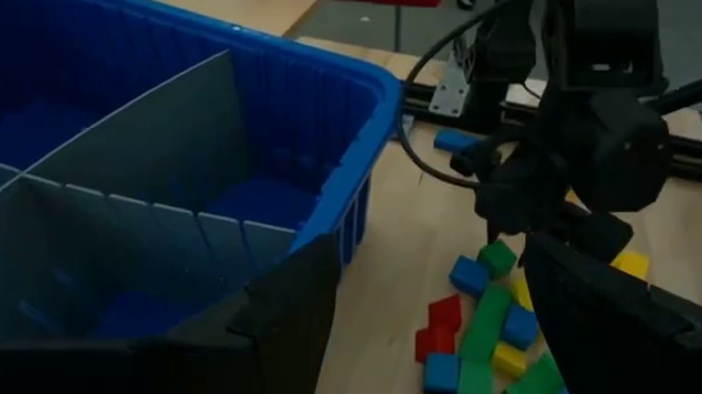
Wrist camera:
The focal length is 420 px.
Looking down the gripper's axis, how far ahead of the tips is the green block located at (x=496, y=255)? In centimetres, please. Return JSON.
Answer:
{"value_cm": 31.5}
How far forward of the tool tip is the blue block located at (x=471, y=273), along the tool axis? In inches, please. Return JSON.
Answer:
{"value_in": 11.7}
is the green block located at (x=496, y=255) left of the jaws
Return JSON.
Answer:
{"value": false}
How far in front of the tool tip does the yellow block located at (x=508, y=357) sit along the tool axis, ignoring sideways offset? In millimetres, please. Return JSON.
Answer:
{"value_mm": 219}
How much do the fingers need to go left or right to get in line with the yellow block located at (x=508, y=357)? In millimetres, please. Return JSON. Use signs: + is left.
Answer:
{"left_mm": -97}
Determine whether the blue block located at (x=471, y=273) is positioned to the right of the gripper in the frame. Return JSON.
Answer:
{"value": true}
